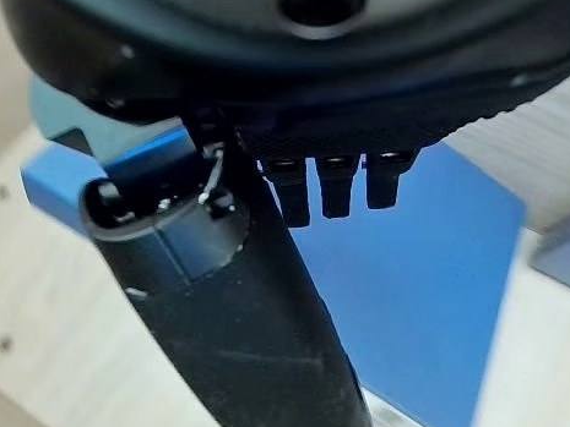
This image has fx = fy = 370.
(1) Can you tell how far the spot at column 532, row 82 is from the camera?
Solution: 2.1 inches from the camera.
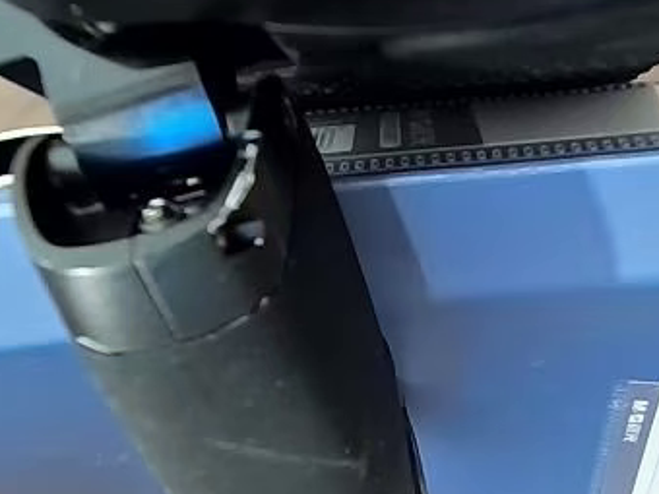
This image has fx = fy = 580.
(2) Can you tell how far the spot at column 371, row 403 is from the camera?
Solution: 2.7 inches from the camera.
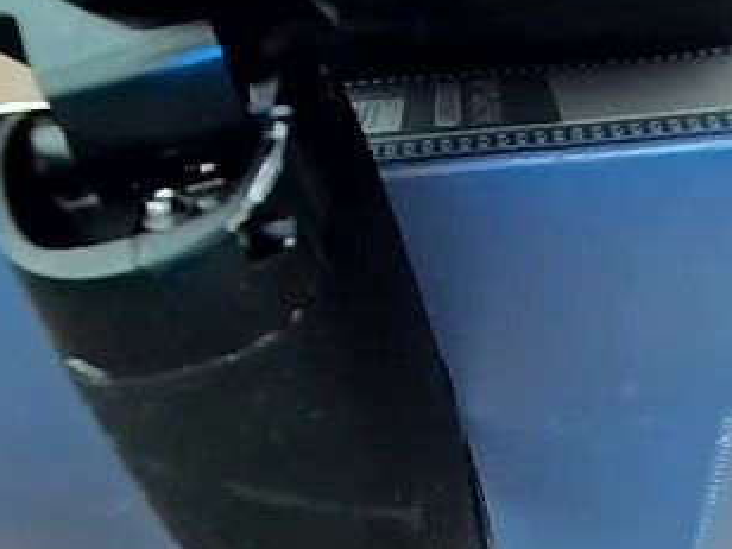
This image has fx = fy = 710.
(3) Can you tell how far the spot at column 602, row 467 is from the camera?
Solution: 3.7 inches from the camera.
